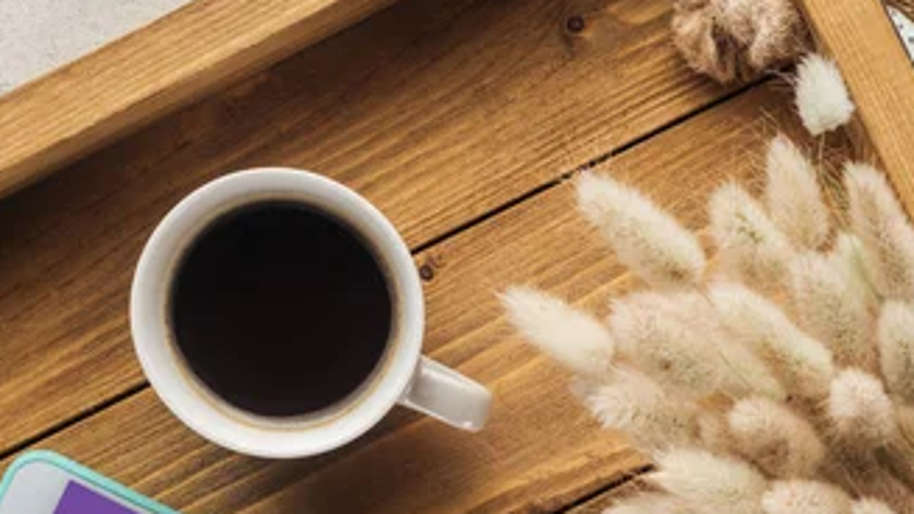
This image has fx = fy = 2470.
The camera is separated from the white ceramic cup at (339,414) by 703 mm.
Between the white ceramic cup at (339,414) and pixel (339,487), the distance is 37 mm.
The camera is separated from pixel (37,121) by 704 mm.
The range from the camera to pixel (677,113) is 730 mm.
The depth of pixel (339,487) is 733 mm.
